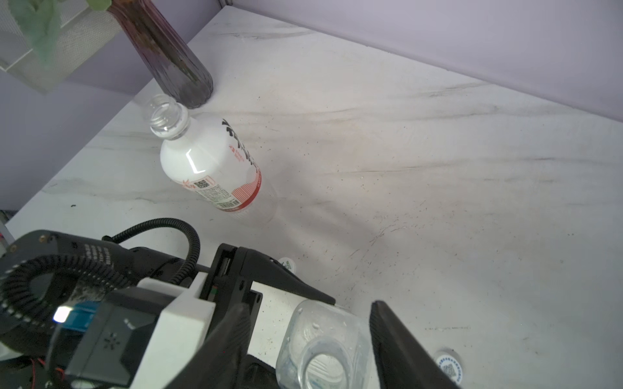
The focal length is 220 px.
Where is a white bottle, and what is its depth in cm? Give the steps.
Location: (206, 159)
Edge pixels: (191, 190), (230, 126)
Apparent size = sqrt((230 - 191)^2 + (190 - 126)^2) = 75 px
True size ≈ 6.8 cm
Depth = focal length * true size / apparent size = 220 * 6.8 / 75 = 19.9 cm
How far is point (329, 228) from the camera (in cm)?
34.6
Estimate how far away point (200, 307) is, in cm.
11.1
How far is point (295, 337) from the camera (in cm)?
15.7
